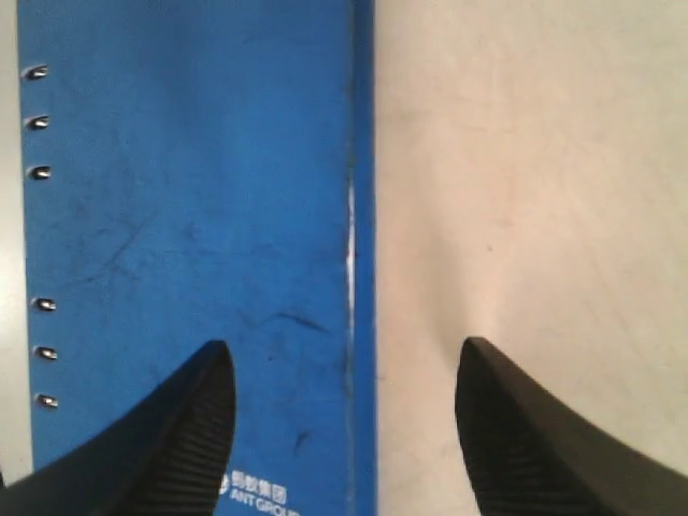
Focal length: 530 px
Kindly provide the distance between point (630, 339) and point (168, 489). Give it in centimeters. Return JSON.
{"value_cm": 9.2}

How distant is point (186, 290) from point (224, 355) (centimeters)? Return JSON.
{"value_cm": 7.8}

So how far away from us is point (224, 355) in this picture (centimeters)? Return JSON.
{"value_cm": 11.0}

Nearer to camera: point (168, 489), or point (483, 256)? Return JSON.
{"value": "point (168, 489)"}

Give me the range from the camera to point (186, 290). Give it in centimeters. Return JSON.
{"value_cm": 18.3}

